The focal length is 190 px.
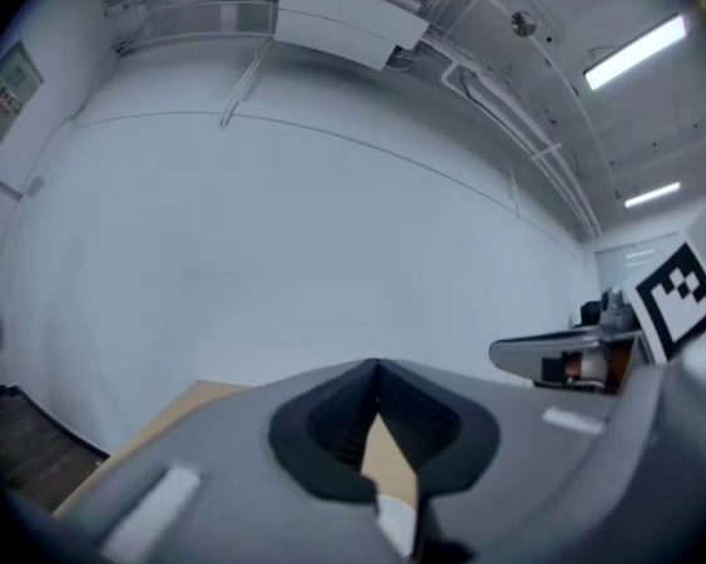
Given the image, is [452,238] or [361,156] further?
[452,238]

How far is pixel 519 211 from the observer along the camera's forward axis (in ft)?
4.817

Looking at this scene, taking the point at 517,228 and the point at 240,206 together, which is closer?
the point at 240,206

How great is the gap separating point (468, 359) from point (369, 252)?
3.028 ft

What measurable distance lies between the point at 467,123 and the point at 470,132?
0.135 m

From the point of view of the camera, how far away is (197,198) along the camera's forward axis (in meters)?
0.674

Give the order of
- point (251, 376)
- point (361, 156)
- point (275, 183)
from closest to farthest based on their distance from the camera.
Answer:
point (251, 376)
point (275, 183)
point (361, 156)

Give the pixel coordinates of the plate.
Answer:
(396, 522)

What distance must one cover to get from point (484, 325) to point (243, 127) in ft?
6.253

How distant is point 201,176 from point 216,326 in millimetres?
686

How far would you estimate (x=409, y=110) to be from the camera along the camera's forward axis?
1.143 m

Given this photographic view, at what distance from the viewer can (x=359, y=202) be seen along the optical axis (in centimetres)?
91.9

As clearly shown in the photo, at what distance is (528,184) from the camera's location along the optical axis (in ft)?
5.577

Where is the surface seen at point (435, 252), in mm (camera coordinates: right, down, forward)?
(487, -171, 1042)

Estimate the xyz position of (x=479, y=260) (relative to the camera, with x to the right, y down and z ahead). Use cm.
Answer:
(89.5, -14.6, 117.1)

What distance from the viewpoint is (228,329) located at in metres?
0.685

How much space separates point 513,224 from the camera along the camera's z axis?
141.1 cm

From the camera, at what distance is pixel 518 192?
5.005ft
